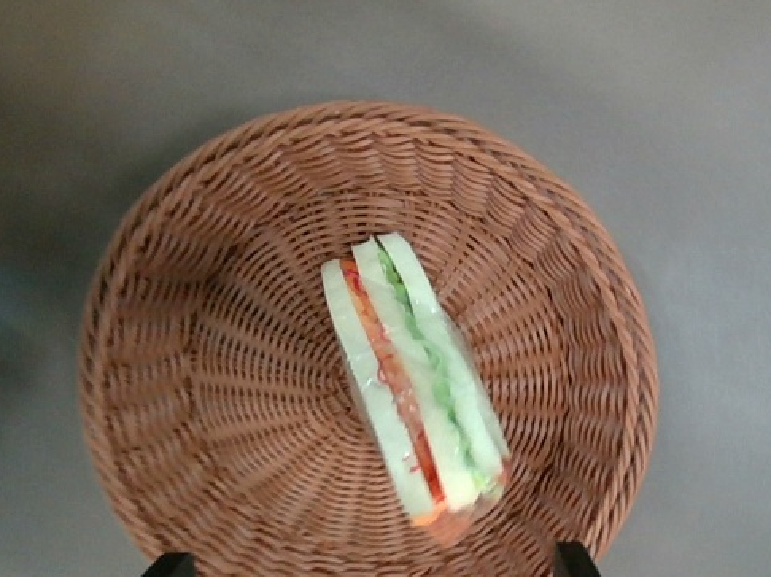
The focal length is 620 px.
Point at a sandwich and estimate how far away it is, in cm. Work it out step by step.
Location: (423, 399)
Opposite edges: (362, 411), (472, 365)
Apparent size = √((472 − 362)² + (411 − 365)²) = 119 px
Real size ≈ 5.1 cm
Depth = focal length × real size ÷ apparent size = 620 × 5.1 ÷ 119 = 26.6 cm
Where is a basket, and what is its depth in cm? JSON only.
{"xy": [236, 456], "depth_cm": 36.0}
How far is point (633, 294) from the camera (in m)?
0.298
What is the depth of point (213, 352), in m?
0.349
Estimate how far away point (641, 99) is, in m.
0.336
